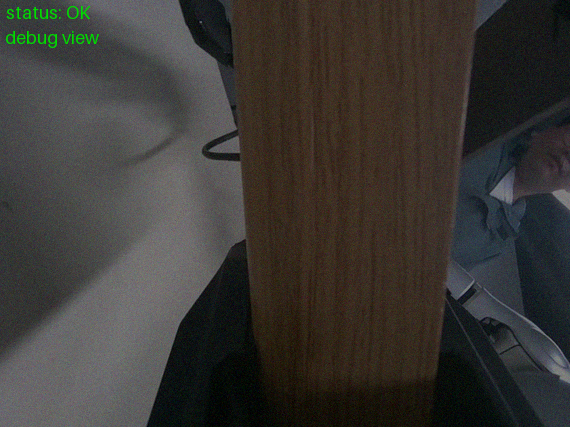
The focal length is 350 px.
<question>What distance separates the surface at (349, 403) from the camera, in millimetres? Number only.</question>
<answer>55</answer>
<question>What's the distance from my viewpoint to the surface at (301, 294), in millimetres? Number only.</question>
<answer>52</answer>
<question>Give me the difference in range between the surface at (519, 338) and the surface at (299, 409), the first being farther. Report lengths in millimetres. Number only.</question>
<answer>263</answer>
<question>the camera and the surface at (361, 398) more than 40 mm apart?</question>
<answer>Yes</answer>
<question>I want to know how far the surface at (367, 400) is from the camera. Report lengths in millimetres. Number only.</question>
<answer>55</answer>
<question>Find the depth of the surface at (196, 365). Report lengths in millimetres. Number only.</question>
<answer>53</answer>
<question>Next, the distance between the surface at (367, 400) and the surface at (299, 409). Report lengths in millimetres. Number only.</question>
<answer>11</answer>
